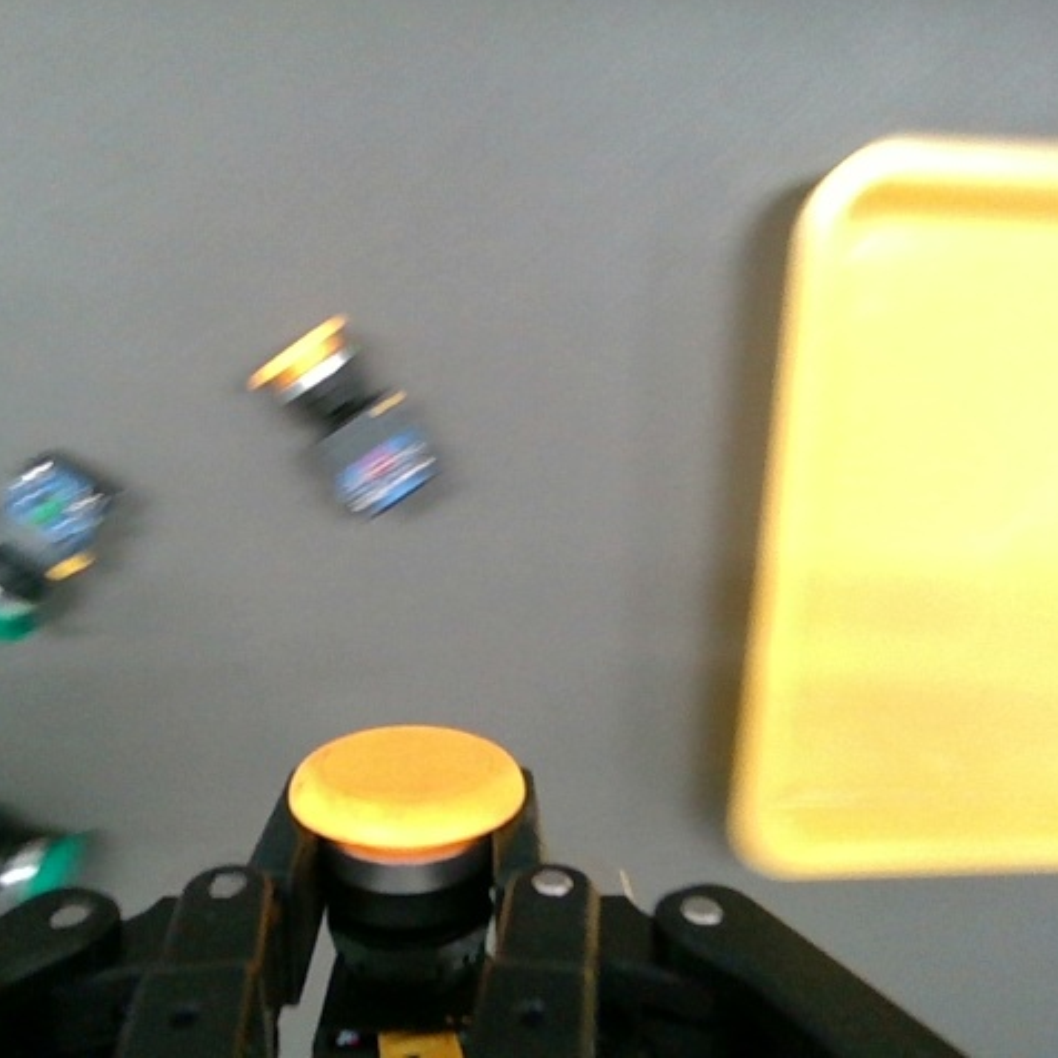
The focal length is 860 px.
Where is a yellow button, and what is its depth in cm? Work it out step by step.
Pixel: (401, 792)
Edges: (290, 794), (523, 794)
Size in pixels = 523 - 290 = 233 px
Physical size ≈ 3.9 cm
Distance = focal length * physical size / size in pixels = 860 * 3.9 / 233 = 14.4 cm
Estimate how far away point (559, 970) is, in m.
0.091
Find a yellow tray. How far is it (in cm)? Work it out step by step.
Pixel: (947, 714)
Edges: (941, 138), (941, 872)
Size in pixels = 872 - 138 = 734 px
Physical size ≈ 34.5 cm
Distance = focal length * physical size / size in pixels = 860 * 34.5 / 734 = 40.4 cm
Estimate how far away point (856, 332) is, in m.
0.386
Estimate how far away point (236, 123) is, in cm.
35.3
